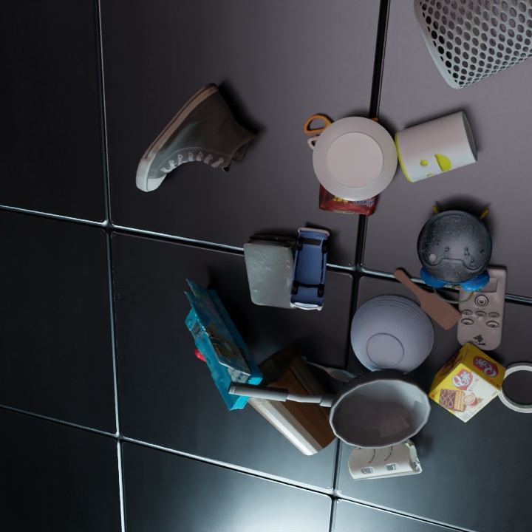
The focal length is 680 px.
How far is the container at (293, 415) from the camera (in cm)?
126.4
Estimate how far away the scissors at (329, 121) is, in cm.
110.7
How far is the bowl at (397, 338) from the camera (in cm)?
118.6
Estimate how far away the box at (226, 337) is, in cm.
121.5
